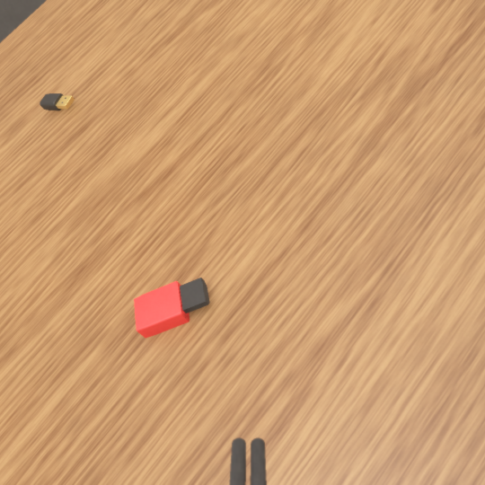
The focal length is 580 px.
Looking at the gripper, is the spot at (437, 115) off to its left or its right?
right
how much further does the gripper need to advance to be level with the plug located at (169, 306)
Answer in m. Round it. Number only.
0.21
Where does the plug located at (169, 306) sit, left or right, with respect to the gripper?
left
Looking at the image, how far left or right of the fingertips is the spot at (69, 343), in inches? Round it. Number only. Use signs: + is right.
-4
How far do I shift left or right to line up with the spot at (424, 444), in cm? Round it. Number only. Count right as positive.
+8
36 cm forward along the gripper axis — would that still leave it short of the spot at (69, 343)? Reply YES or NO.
NO
